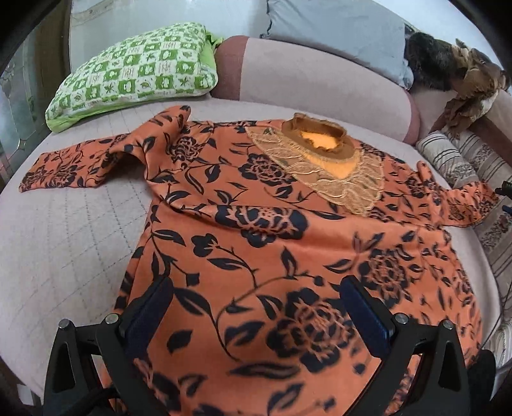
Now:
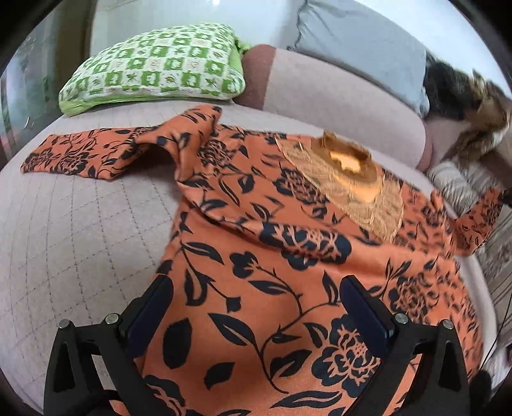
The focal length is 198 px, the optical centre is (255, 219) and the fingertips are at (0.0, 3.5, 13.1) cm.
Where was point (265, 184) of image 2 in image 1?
[230, 171]
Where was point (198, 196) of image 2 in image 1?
[164, 190]
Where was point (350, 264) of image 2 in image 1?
[310, 238]
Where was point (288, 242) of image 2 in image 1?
[242, 221]
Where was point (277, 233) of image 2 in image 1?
[231, 213]
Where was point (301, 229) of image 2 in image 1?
[253, 209]
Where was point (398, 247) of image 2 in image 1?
[369, 219]
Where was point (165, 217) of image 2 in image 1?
[141, 212]
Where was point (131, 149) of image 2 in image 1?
[107, 158]
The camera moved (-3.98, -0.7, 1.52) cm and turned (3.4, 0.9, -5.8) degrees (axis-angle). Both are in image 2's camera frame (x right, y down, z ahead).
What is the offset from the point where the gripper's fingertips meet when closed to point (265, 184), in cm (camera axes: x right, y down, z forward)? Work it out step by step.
In image 1: (230, 171)
Lens distortion: small
Without the rotation = (230, 171) rotated by (-3.4, -0.9, 5.8) degrees = (232, 181)
Parallax in x = 232 - 265 = -33 px
Pixels from centre = 232 - 255 = -23 px
Depth = (focal length · move right - pixels from centre · move ahead) / parallax = (198 · (-3.98) - (-23) · 1.52) / (-33) = (-788.04 - (-34.96)) / (-33) = -753.08 / (-33) = 22.8 cm
Right of the camera = (x - centre x) · depth / focal length = (265 - 255) · 22.8 / 198 = 1.2 cm
Down from the camera = (y - centre y) · depth / focal length = (184 - 219) · 22.8 / 198 = -4.0 cm
Offset = (right, down, depth) - fingertips = (1.2, -4.0, 22.8) - (0.0, 3.5, 13.1) = (1.2, -7.5, 9.7) cm
Between the fingers? no
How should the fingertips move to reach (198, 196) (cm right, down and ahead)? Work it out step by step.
In image 1: (164, 190)
Lens distortion: too large to triangulate
Estimated depth ≈ 16.0 cm
Right of the camera = (x - centre x) · depth / focal length = (198 - 255) · 16.0 / 198 = -4.6 cm
Down from the camera = (y - centre y) · depth / focal length = (196 - 219) · 16.0 / 198 = -1.9 cm
Offset = (right, down, depth) - fingertips = (-4.6, -1.9, 16.0) - (0.0, 3.5, 13.1) = (-4.6, -5.4, 2.9) cm
Between the fingers? no
